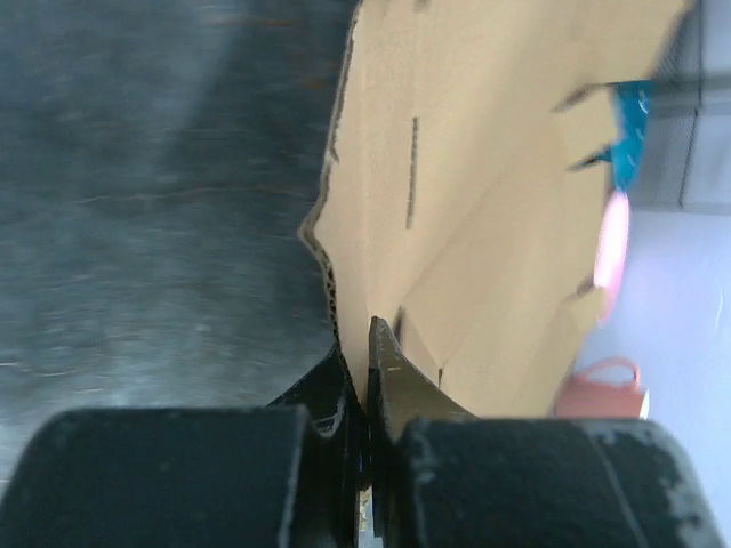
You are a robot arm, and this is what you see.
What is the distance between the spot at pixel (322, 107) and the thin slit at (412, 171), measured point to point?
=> approx. 63 millimeters
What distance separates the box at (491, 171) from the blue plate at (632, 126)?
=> approx. 386 millimeters
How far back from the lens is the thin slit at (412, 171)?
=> approx. 239 millimeters
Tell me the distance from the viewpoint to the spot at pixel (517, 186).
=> approx. 355 millimeters
